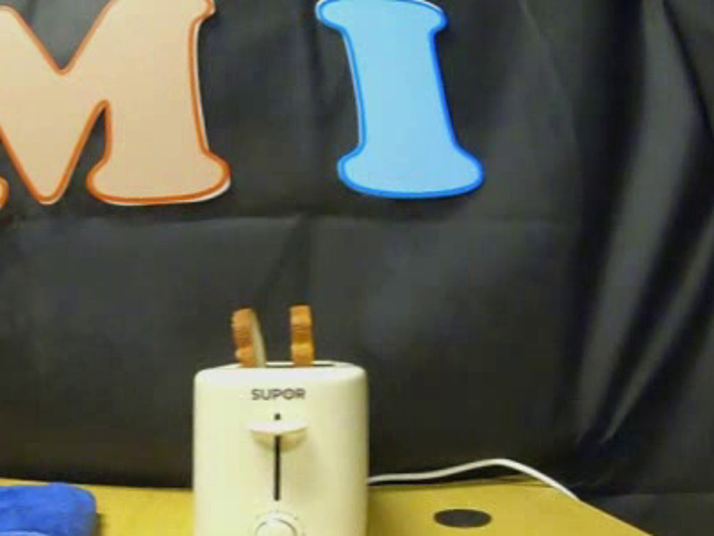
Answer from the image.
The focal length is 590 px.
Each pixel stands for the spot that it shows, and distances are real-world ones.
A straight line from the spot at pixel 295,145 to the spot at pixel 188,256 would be 19.3cm long.
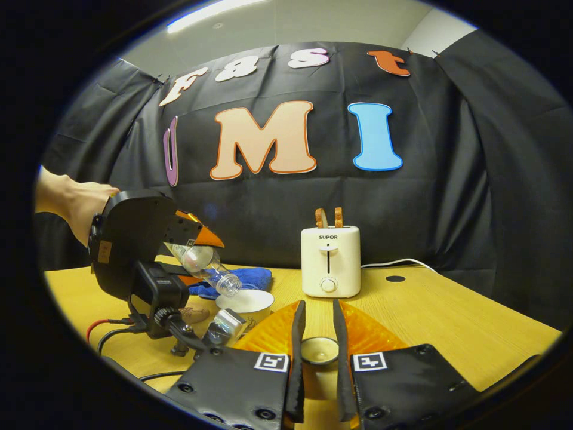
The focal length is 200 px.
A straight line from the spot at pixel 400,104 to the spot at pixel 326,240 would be 68.3cm long.
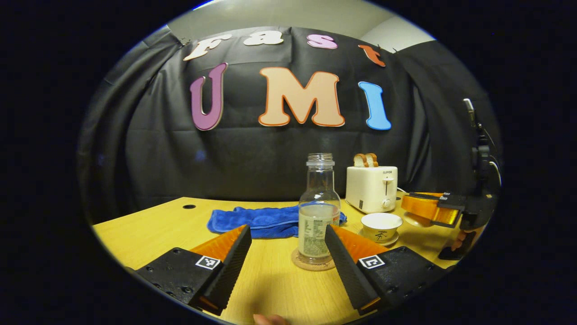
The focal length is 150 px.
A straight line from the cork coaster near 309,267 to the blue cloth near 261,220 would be 20.3cm long.
